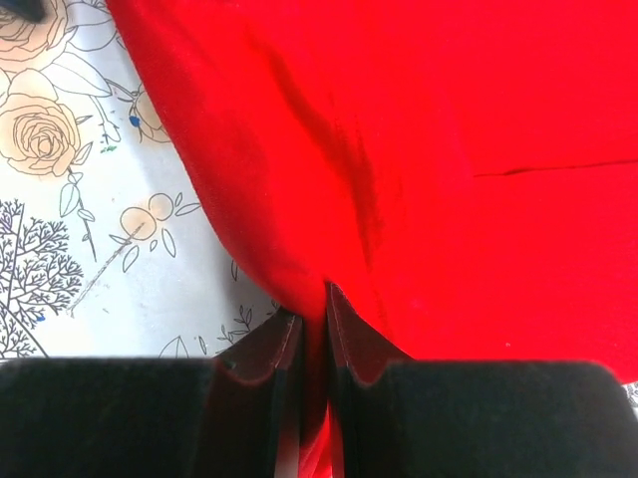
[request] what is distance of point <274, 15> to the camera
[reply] It's about 13.3 cm away.
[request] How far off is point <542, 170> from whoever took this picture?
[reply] That's 16.9 cm.
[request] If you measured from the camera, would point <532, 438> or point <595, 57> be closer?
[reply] Point <532, 438> is nearer.
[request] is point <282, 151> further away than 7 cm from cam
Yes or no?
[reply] yes
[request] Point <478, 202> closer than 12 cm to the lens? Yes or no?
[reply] no
